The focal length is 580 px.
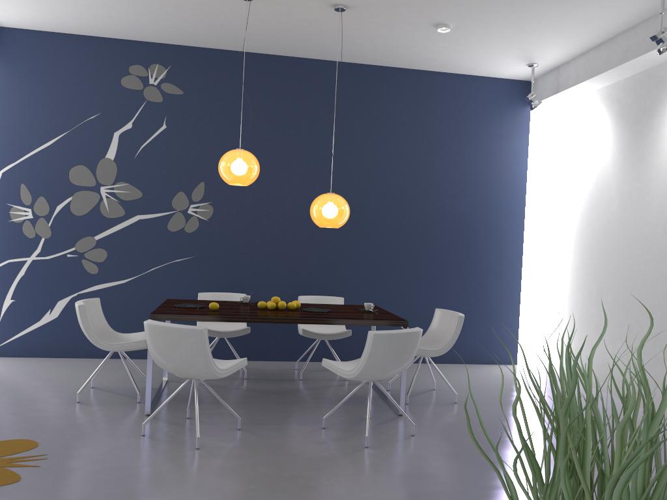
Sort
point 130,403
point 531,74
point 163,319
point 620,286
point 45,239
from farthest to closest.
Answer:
point 531,74 > point 45,239 > point 620,286 > point 130,403 > point 163,319

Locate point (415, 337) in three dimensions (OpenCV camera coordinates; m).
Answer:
(0.58, 0.62, 4.12)

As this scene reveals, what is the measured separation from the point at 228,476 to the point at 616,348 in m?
4.20

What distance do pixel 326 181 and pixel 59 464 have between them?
13.7 feet

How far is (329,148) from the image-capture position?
670 cm

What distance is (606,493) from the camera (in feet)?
1.45

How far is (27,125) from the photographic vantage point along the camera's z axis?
615cm

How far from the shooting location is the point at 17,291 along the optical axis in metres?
6.17

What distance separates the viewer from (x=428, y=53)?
20.5ft

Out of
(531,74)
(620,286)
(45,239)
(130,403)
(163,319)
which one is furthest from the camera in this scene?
(531,74)

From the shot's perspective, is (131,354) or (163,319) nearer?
(163,319)

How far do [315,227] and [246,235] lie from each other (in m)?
0.80

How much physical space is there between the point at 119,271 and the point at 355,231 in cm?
268

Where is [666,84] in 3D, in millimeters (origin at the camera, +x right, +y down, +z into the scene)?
(3029, -1507, 5251)

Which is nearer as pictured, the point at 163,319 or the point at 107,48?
the point at 163,319

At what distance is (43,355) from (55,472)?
3300 mm

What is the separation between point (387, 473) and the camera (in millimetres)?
3527

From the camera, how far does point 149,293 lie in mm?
6393

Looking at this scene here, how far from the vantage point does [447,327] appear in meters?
5.45

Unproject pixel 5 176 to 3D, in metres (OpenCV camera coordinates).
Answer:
(-3.48, -0.78, 6.13)

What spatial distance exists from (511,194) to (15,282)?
5.74 meters

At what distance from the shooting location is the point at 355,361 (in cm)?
450

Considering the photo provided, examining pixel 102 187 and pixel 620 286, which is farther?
pixel 102 187
